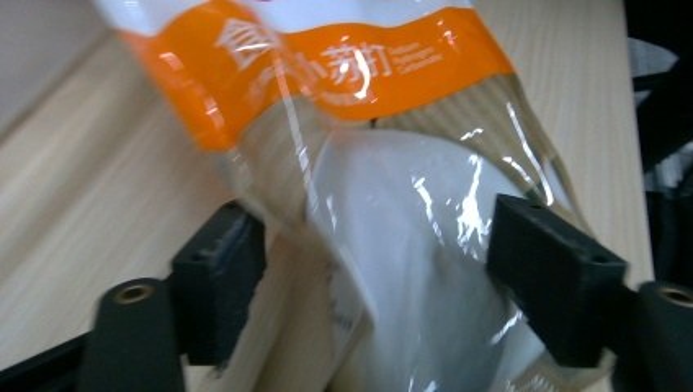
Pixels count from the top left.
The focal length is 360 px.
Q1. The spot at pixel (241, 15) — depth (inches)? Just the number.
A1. 3.0

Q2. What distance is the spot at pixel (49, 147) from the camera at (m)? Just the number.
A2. 0.115

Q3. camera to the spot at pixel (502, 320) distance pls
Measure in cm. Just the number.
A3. 8.8

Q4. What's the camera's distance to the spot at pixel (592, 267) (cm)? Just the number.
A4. 6.4

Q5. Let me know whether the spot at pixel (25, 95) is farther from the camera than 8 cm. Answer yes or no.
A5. Yes.

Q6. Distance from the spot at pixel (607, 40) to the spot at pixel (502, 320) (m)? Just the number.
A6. 0.239

